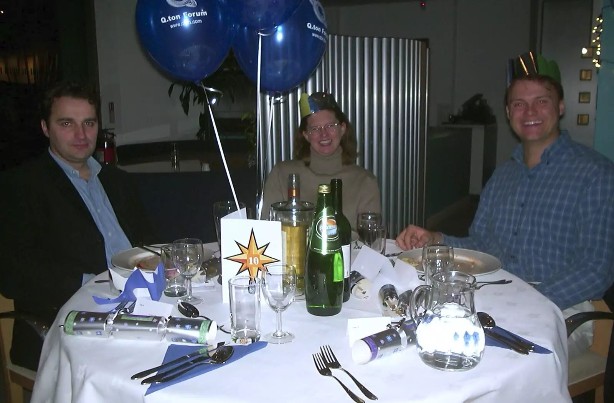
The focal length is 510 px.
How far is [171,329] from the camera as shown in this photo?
1.08m

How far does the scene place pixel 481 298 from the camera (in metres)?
1.35

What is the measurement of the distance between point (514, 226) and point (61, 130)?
184cm

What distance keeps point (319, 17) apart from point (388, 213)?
8.35ft

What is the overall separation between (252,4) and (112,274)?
3.10 ft

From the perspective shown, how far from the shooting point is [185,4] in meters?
1.62

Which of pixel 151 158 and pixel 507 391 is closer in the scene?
pixel 507 391

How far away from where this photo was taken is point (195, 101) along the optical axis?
4969 millimetres

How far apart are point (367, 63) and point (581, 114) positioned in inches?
186

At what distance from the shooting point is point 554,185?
187cm

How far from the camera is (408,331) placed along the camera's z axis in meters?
1.07

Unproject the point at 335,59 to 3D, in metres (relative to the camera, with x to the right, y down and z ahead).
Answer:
(0.22, -1.06, 3.79)

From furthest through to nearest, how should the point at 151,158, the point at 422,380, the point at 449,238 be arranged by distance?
the point at 151,158
the point at 449,238
the point at 422,380

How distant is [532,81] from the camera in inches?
78.8

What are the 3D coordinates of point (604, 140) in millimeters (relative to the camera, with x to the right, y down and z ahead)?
(2173, -448, 3727)

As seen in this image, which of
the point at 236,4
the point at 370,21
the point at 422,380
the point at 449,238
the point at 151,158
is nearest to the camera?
the point at 422,380

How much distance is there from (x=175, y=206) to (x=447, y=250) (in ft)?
6.05

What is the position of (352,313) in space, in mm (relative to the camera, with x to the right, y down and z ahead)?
(112, 279, 1269)

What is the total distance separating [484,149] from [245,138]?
380 cm

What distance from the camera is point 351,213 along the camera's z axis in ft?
8.36

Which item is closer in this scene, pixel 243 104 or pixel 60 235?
pixel 60 235

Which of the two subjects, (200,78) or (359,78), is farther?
(359,78)

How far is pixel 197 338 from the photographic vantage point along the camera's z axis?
1.07 m
